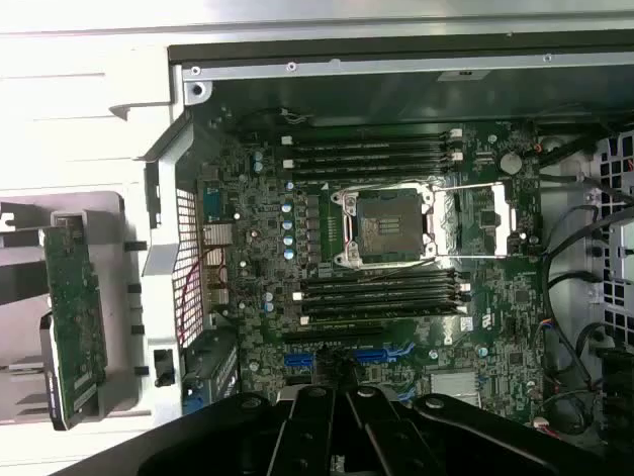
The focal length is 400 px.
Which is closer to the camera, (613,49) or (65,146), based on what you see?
(613,49)

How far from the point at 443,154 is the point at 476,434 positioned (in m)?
0.303

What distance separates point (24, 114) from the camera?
368 millimetres

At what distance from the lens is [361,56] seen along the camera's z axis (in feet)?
0.687

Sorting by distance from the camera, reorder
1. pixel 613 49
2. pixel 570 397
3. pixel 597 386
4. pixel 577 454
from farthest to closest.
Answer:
pixel 570 397 > pixel 597 386 > pixel 613 49 > pixel 577 454

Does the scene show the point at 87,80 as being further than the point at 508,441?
Yes

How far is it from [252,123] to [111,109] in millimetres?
131

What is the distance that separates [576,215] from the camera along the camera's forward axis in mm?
376

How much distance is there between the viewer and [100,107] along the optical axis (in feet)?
1.211

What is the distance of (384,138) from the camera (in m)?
0.357

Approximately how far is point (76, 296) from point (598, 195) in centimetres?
47.3

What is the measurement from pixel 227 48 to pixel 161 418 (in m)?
0.198

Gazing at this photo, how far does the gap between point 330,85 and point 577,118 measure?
0.265 metres

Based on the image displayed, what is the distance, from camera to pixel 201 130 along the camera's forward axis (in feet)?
0.802

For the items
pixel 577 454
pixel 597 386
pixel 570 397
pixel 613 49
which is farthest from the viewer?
pixel 570 397

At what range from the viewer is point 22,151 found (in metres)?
0.369

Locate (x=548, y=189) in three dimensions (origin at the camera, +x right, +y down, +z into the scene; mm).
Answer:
(221, -46, 378)

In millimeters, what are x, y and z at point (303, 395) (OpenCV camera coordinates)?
(-4, 42, 106)

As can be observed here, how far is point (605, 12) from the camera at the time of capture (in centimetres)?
37.3

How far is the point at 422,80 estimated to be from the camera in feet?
0.808

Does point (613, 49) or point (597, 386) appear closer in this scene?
point (613, 49)

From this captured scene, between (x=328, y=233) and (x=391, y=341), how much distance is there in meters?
0.114

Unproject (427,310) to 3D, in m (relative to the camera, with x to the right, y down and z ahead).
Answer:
(0.099, 0.065, 0.356)
